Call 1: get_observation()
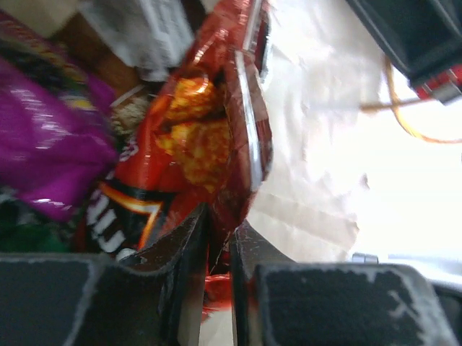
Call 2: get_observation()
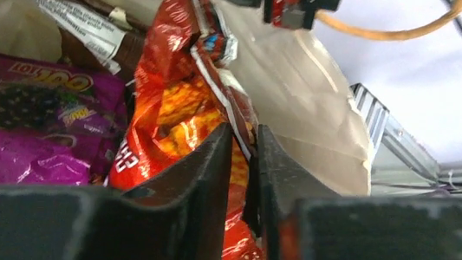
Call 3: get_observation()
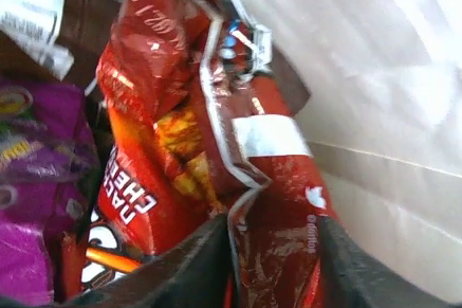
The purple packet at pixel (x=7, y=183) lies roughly 147mm from the fingertips.
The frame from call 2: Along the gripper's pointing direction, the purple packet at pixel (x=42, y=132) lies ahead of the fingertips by 54mm.
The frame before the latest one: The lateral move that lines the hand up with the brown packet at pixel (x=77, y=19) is 114mm left.
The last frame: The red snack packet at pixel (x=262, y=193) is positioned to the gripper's left.
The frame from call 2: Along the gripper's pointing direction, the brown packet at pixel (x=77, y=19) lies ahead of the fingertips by 84mm.
